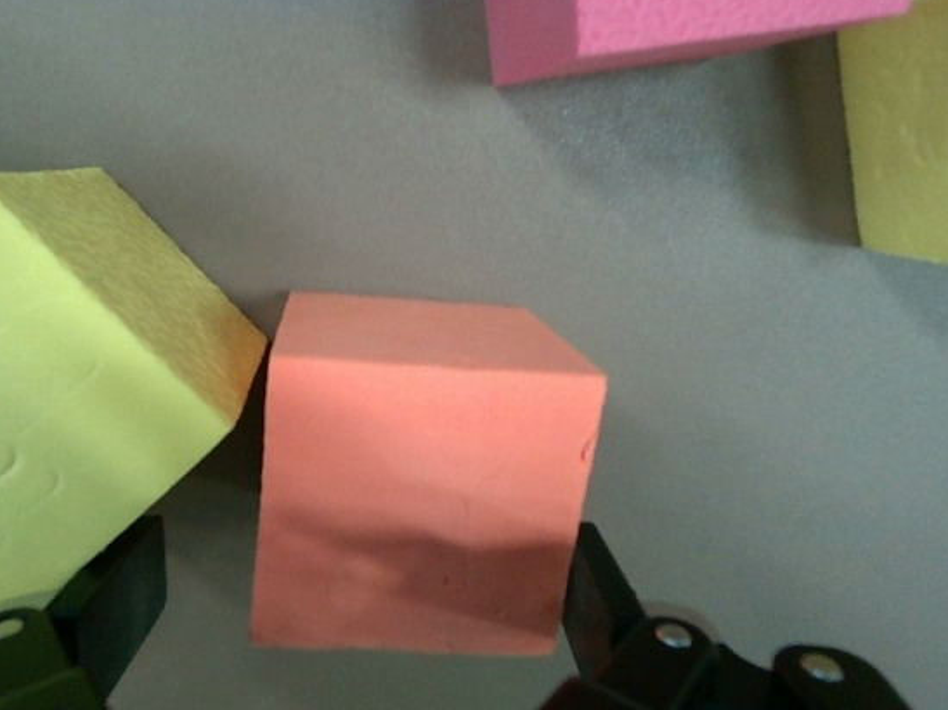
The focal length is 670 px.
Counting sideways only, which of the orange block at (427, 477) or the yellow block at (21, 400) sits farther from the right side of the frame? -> the yellow block
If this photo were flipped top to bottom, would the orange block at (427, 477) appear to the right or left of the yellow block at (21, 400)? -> right
